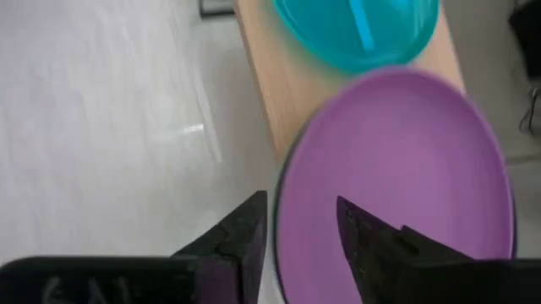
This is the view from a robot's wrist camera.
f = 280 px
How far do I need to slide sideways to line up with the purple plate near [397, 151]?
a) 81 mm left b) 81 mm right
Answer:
b) 81 mm right
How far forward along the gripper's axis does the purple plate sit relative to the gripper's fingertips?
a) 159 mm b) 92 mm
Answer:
b) 92 mm
